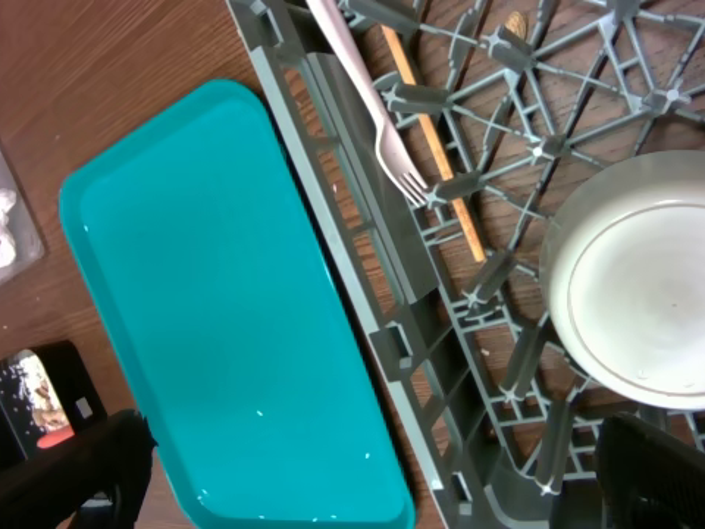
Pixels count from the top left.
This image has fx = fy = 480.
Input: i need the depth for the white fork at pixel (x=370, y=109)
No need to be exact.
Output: It's 0.29 metres away.
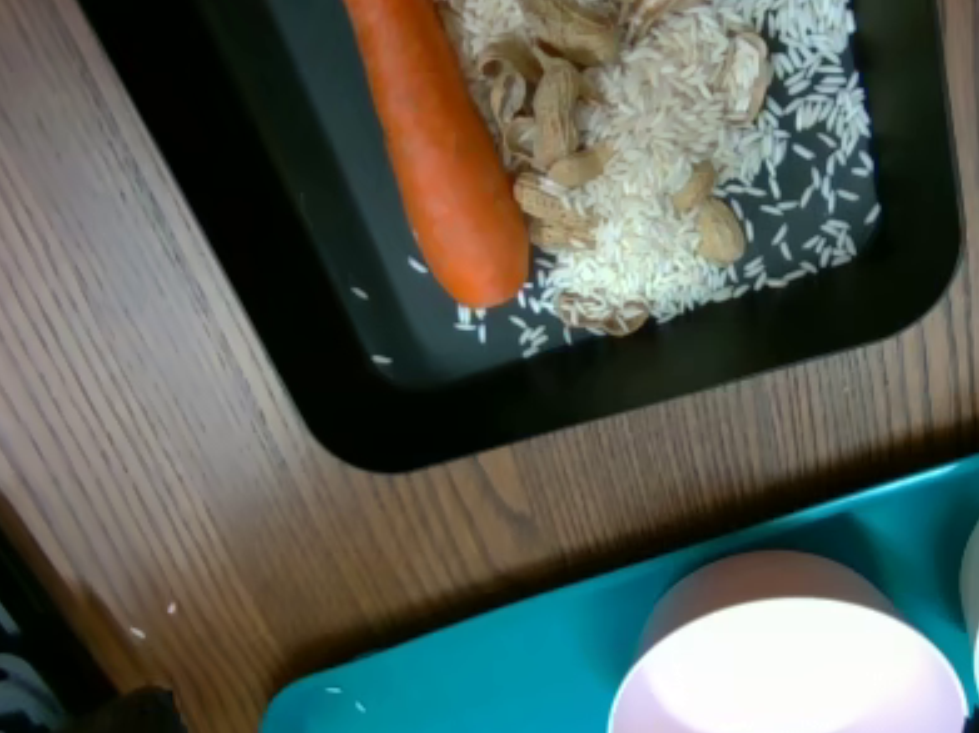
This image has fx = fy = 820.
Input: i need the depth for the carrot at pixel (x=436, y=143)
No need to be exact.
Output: It's 0.21 metres away.
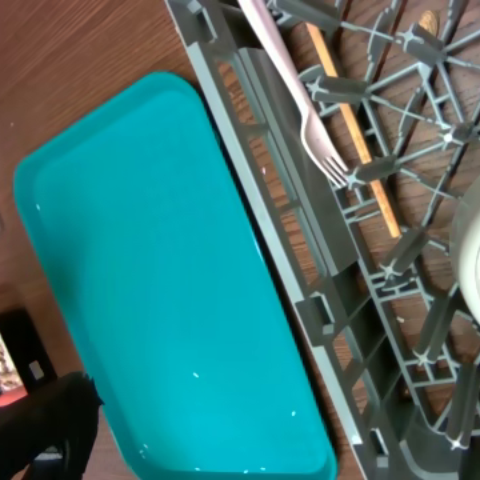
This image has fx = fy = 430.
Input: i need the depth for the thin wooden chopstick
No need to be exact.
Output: It's 0.29 metres away.
